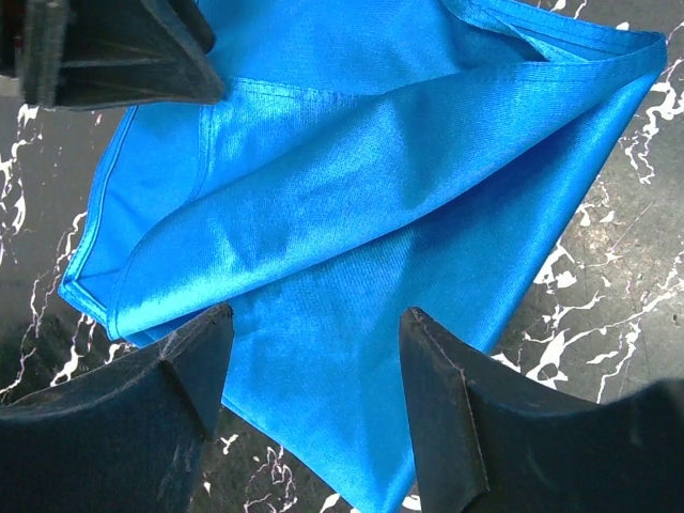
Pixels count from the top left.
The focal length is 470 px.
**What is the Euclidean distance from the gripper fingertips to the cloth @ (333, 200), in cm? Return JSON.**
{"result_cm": 7.2}

